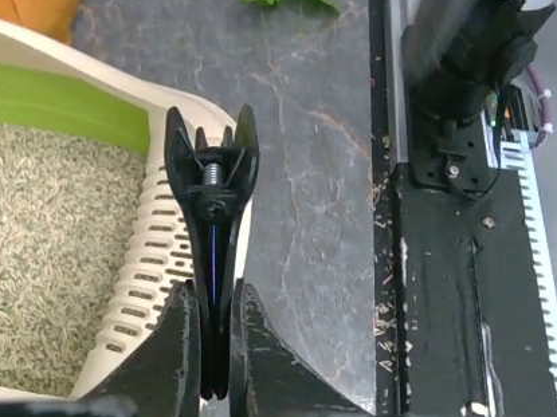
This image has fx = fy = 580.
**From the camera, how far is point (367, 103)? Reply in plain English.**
The range from the camera to point (367, 103) is 0.577 m.

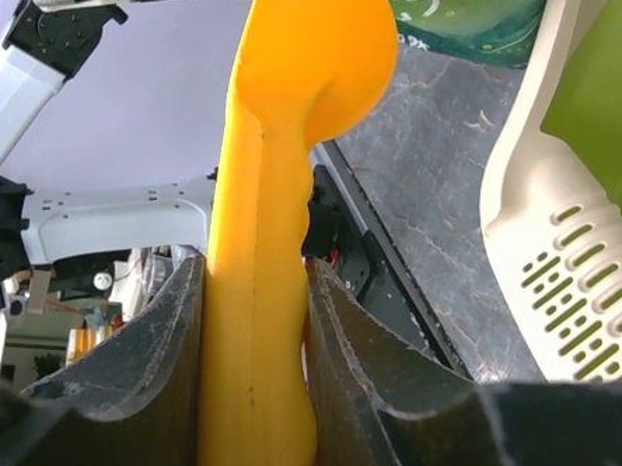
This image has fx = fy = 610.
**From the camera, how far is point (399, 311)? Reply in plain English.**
The range from the camera to point (399, 311) is 0.573 m.

